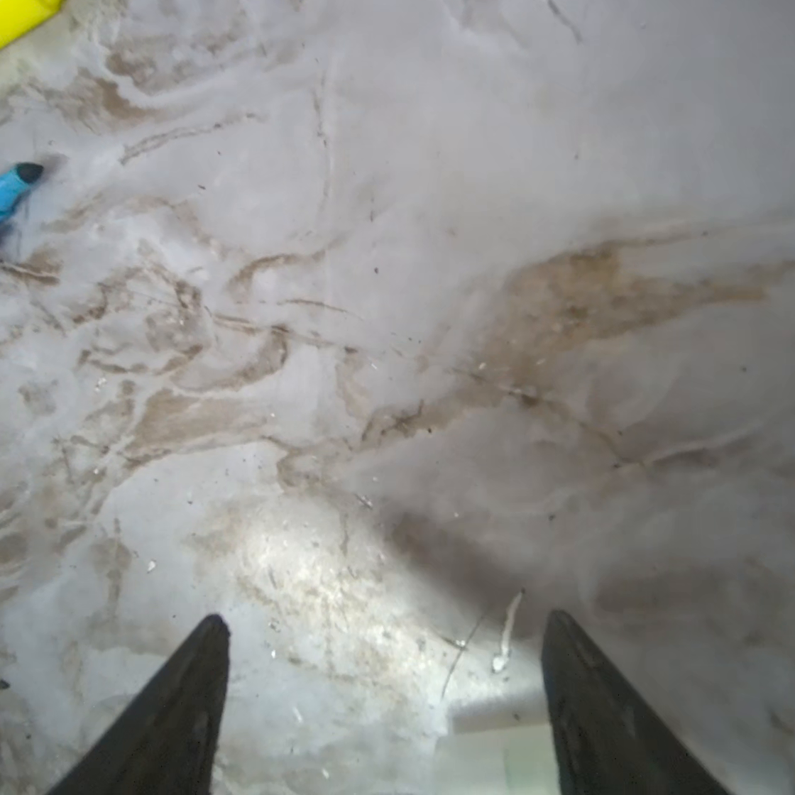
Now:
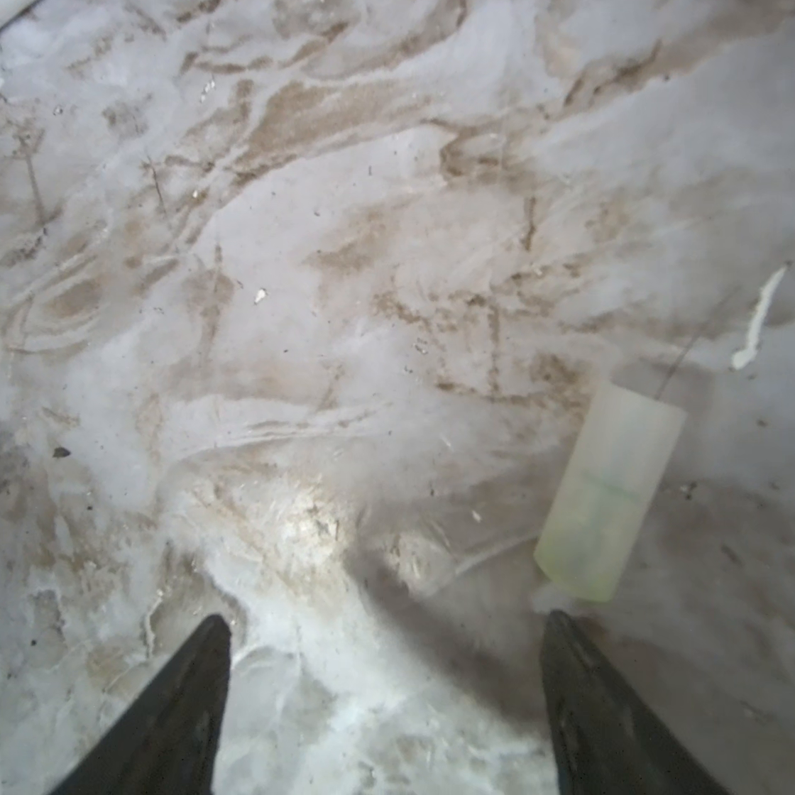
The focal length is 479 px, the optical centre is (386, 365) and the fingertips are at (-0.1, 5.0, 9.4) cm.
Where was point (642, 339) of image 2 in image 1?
[430, 639]
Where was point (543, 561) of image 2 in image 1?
out of view
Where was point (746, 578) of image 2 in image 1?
out of view
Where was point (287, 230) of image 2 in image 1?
[168, 512]
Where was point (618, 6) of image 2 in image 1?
[392, 367]
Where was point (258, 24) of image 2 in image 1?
[135, 335]
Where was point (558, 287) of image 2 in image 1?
[369, 588]
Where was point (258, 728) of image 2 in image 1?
out of view
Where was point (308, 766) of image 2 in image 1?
out of view
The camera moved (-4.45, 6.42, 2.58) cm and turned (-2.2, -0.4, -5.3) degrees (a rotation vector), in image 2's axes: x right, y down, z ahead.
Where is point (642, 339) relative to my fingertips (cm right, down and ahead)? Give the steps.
In image 1: (430, 639)
Lens distortion: small
With the camera's turn undone = (430, 639) rotated by (2.2, 0.4, 5.3) degrees = (408, 618)
Parallax in y = 618 − 339 = 279 px
Pixels from centre = 618 − 365 = 253 px
Depth = (focal length × move down − pixels from centre × move ahead) ÷ parallax = (479 × 6.42 − 253 × 2.58) ÷ 279 = (3075.18 − 652.74) ÷ 279 = 2422.44 ÷ 279 = 8.7 cm
Right of the camera = (x − centre x) × depth ÷ focal length = (642 − 386) × 8.7 ÷ 479 = 4.6 cm
Down from the camera = (y − centre y) × depth ÷ focal length = (339 − 365) × 8.7 ÷ 479 = -0.5 cm
Offset = (right, down, depth) − fingertips = (4.6, -0.5, 8.7) − (-0.1, 5.0, 9.4) = (4.7, -5.5, -0.7) cm
Would closing now pinch that exact spot? no
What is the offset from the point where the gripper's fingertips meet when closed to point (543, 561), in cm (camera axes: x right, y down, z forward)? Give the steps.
In image 1: out of view, so can't triangulate
Depth by eye ≈ 10.1 cm
Right of the camera ≈ 3.3 cm
Down from the camera ≈ 3.9 cm
Offset = (right, down, depth) − fingertips = (3.3, 3.9, 10.1) − (-0.1, 5.0, 9.4) = (3.4, -1.1, 0.7) cm
Would closing now pinch that exact spot? maybe
